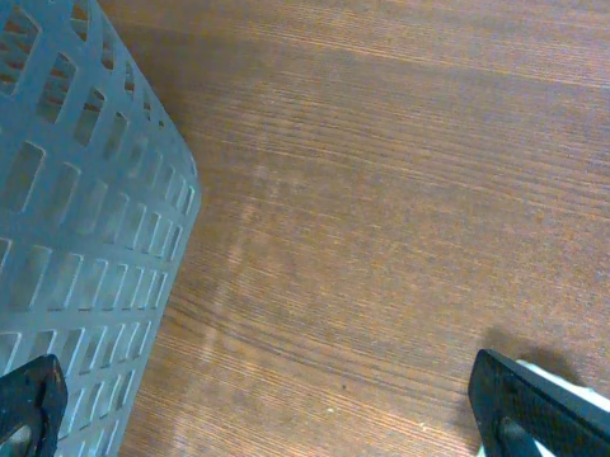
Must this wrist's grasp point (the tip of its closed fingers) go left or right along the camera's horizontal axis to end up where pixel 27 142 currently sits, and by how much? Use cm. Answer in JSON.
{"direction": "left", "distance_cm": 9.3}

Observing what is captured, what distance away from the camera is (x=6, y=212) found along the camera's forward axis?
140 millimetres

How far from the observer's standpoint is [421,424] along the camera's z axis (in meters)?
0.301

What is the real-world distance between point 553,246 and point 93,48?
1.060ft

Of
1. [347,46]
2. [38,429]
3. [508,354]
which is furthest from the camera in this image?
[347,46]

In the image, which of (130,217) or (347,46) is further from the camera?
(347,46)

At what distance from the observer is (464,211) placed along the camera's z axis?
33.2 centimetres

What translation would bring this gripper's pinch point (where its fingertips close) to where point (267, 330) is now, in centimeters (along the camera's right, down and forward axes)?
(-2.2, 4.8, 23.6)

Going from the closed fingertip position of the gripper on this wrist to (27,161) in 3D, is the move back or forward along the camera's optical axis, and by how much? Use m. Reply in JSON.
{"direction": "forward", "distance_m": 0.050}

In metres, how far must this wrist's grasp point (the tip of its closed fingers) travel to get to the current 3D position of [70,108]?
0.137

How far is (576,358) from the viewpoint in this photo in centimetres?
29.8

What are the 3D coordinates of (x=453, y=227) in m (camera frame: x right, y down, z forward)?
(0.114, 0.000, 0.330)

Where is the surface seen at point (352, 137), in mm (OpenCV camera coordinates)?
(40, -78, 359)

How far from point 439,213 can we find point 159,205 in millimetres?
212

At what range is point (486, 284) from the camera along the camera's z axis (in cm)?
31.7

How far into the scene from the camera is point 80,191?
0.179 metres

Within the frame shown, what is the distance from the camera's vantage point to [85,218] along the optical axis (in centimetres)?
18.7

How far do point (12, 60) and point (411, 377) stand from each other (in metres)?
0.301

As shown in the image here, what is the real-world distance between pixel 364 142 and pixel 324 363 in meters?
0.184

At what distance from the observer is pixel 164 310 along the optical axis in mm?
346

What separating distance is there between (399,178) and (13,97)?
0.907ft

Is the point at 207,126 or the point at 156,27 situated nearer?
the point at 207,126

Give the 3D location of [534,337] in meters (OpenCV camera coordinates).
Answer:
(0.162, 0.077, 0.305)

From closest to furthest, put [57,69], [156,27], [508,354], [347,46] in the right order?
1. [57,69]
2. [508,354]
3. [347,46]
4. [156,27]

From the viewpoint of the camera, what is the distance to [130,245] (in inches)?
9.25

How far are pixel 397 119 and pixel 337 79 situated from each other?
6.7cm

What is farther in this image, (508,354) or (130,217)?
(508,354)
